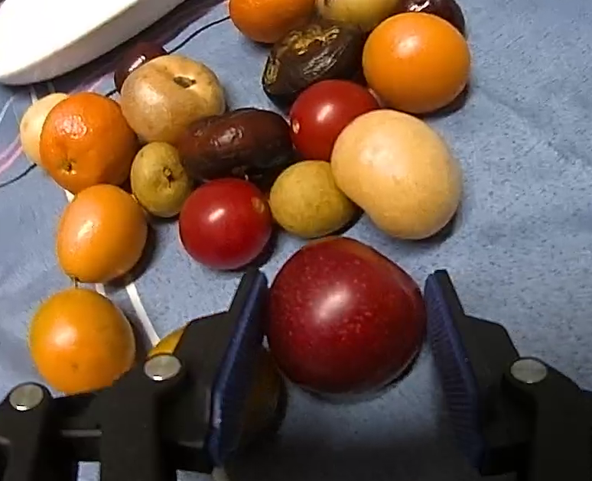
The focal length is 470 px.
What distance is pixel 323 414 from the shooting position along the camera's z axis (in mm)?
129

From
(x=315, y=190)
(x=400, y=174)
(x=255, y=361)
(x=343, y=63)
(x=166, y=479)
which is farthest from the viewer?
(x=343, y=63)

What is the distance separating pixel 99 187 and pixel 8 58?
0.223 m

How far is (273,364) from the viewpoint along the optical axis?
0.417 feet

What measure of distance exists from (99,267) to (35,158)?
0.095m

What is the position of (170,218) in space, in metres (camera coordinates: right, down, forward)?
(-0.051, -0.008, 0.188)

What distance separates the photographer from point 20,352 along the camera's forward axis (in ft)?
0.561

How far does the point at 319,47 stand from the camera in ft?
0.554

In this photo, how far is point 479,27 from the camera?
0.583 feet

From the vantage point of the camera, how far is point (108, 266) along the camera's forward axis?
0.533 feet

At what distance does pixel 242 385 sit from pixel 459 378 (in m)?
0.042

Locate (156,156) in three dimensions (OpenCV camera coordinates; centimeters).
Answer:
(-5.3, -3.0, 17.1)

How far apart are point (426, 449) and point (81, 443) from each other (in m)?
0.084

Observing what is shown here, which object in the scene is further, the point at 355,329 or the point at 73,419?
the point at 355,329

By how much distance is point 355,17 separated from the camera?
0.184 m

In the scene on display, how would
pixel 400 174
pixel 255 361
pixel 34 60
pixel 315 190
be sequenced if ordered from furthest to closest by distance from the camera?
pixel 34 60
pixel 315 190
pixel 400 174
pixel 255 361

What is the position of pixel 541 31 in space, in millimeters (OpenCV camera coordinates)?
(103, -86, 164)

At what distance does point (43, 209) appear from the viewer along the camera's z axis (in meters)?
0.216

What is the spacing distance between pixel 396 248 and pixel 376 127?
4.0 cm

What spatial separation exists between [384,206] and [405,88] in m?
0.050

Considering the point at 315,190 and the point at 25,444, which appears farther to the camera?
the point at 315,190

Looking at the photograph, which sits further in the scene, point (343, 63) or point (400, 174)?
point (343, 63)

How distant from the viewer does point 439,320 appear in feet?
0.340
